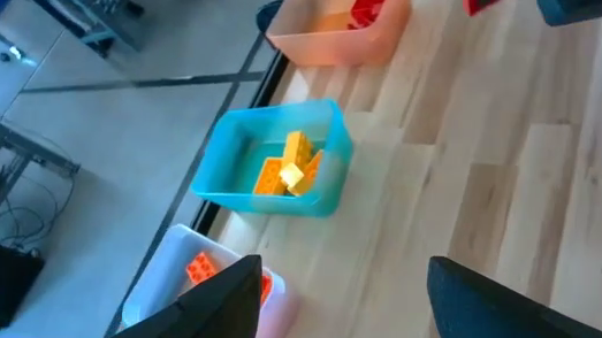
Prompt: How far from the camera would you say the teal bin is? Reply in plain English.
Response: The teal bin appears at a camera distance of 20.9 inches.

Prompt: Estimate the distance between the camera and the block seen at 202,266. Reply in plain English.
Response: From the viewpoint of this photo, the block seen at 202,266 is 18.4 inches away.

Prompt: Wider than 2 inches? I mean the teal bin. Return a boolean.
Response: True

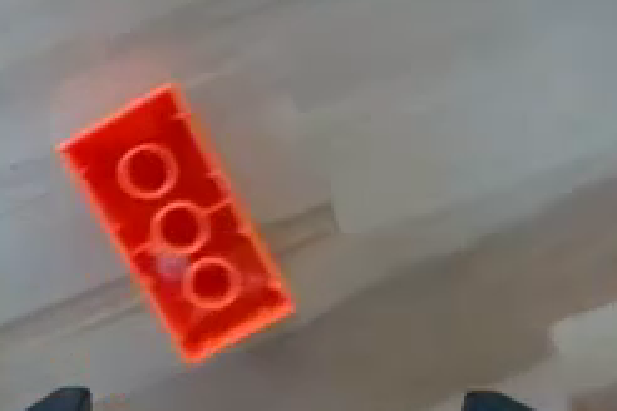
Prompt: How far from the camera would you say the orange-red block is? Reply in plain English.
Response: The orange-red block appears at a camera distance of 7.8 inches.

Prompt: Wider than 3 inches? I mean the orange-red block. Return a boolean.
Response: False

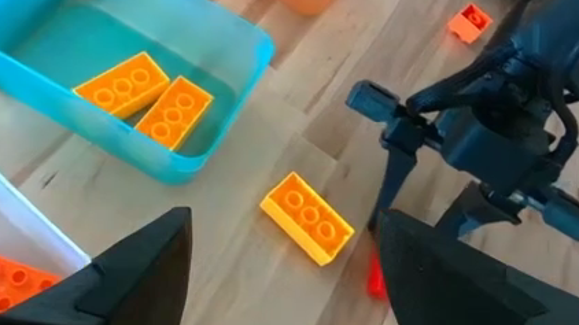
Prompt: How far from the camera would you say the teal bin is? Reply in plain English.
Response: The teal bin appears at a camera distance of 14.8 inches.

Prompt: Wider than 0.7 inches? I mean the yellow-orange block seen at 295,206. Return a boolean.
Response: True

